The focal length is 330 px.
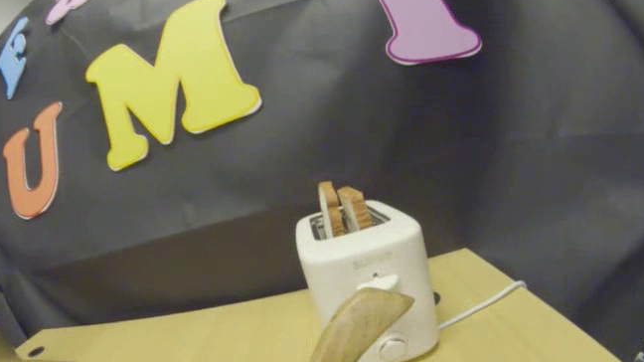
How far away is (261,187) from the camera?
1.711 feet

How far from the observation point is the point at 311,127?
0.499 m

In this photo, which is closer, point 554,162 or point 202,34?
point 554,162

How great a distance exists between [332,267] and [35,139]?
85.4 cm

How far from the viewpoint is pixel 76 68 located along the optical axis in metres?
0.582

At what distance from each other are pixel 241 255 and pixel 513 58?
615 millimetres

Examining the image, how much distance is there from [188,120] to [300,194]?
24.3cm

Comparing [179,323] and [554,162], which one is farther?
[179,323]

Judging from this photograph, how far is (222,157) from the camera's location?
52.6cm

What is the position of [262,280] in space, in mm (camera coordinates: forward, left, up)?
(560, 106, -202)

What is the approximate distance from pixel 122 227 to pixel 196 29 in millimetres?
460

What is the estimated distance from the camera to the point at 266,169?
0.516 meters

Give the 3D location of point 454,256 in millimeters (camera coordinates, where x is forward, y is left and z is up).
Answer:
(533, -237, -136)

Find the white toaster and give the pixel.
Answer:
(371, 279)

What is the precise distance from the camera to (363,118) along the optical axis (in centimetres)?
49.1

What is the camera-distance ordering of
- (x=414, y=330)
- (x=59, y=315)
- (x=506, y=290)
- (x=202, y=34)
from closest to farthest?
(x=414, y=330) → (x=506, y=290) → (x=202, y=34) → (x=59, y=315)

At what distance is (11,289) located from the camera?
2.209 feet

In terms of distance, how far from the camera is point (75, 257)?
0.593 meters
